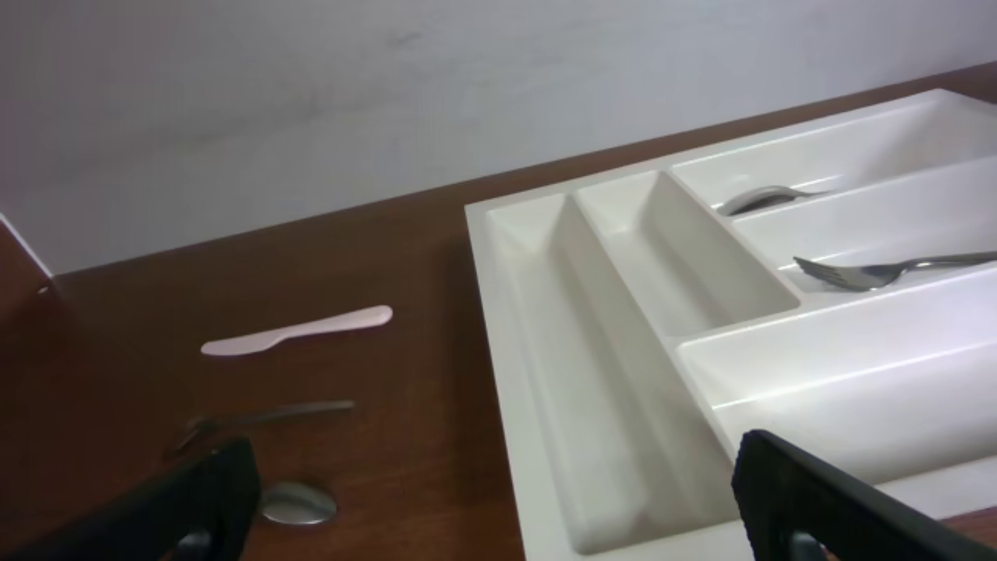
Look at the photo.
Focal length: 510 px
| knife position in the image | 296,332 |
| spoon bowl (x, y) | 296,501 |
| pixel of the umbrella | no umbrella visible |
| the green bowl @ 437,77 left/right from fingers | not found |
